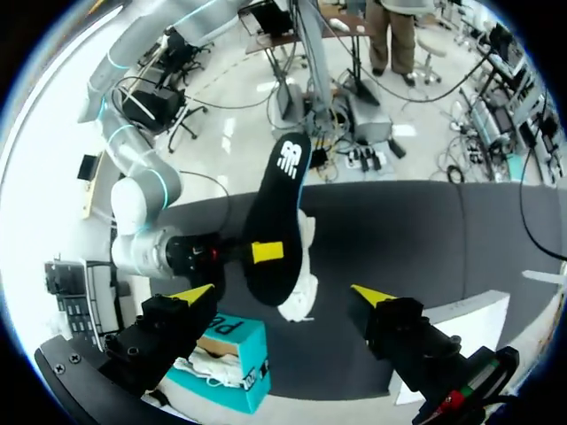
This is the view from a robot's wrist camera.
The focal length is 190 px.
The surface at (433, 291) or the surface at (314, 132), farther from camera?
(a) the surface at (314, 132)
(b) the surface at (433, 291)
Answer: a
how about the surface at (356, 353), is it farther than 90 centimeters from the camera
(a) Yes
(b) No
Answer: b
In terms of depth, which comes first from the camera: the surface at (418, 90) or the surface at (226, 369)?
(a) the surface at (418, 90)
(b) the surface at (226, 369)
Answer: b
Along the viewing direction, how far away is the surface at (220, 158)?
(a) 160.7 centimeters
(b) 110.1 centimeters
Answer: a
